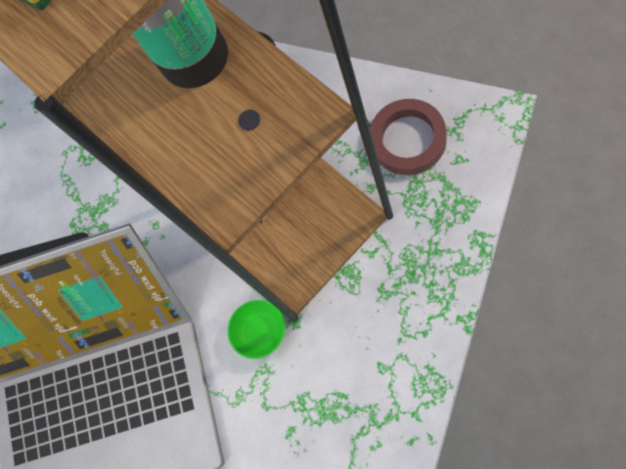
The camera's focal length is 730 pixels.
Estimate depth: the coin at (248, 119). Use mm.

745 millimetres

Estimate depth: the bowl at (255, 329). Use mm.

1019 millimetres

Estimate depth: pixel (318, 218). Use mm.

1043 millimetres

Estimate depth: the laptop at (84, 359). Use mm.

1046 millimetres

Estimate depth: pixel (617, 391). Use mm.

1596 millimetres

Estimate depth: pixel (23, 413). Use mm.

1038 millimetres

